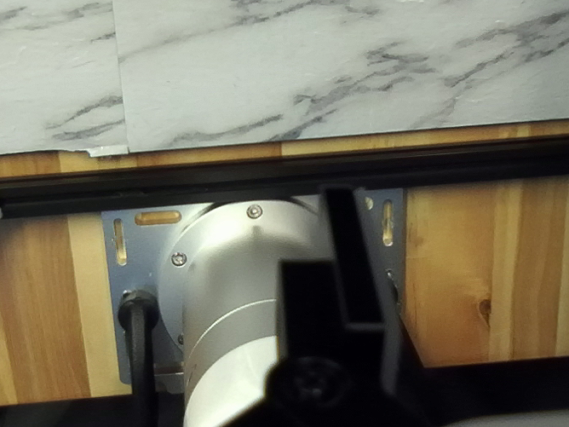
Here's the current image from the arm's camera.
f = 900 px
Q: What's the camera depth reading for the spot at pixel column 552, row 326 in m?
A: 0.609
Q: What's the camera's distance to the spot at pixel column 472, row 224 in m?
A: 0.575
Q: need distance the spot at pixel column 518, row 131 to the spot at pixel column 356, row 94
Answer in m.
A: 0.104
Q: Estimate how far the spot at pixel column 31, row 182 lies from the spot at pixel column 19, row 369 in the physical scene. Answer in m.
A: 0.133
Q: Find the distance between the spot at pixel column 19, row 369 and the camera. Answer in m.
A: 0.580
